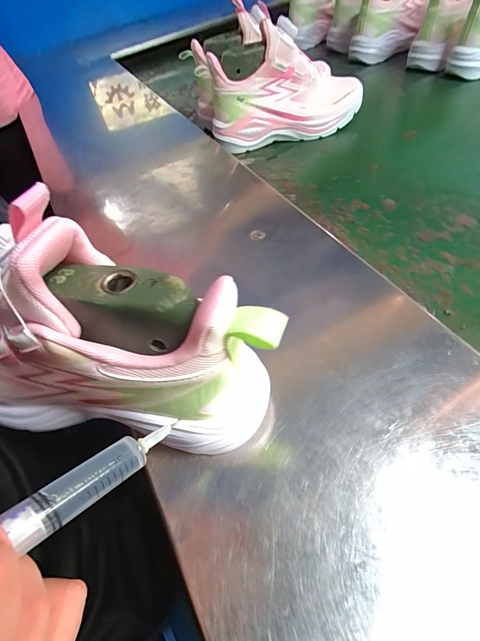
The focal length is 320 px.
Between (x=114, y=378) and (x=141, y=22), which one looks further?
(x=141, y=22)

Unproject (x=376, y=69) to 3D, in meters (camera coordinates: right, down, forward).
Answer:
(0.287, -0.503, 0.731)

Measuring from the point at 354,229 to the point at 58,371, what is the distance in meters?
0.33

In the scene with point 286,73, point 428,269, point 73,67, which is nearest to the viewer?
point 428,269

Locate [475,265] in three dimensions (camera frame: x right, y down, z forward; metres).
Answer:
(0.229, -0.047, 0.307)

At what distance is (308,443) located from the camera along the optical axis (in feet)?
0.62

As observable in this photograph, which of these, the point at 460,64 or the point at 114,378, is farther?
the point at 460,64

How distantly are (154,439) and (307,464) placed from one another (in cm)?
9.3

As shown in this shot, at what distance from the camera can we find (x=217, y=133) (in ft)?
1.71

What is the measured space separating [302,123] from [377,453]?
49.2 centimetres

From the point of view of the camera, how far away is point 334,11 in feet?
2.59

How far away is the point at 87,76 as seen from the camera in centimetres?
101.2

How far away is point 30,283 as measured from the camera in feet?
0.42

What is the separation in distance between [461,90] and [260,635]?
0.80 metres

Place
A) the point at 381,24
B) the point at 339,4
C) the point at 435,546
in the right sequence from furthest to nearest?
the point at 339,4 → the point at 381,24 → the point at 435,546

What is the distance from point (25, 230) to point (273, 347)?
0.336ft

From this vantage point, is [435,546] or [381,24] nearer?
[435,546]

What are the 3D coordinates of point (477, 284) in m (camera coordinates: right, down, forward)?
(0.220, -0.028, 0.289)

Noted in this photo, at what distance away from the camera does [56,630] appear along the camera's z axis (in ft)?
0.36

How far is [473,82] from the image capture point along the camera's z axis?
1.909ft

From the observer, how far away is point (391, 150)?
0.49m

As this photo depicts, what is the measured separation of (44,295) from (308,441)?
6.30 inches

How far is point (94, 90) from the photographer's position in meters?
1.09
